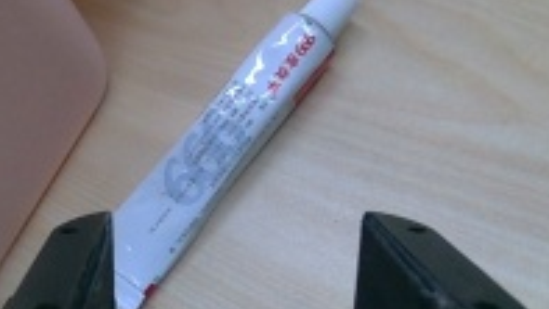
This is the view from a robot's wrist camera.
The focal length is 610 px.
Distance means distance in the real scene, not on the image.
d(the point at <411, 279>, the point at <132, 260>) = 0.122 m
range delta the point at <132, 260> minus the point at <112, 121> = -0.033 m
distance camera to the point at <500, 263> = 0.181 m
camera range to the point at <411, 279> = 0.084 m
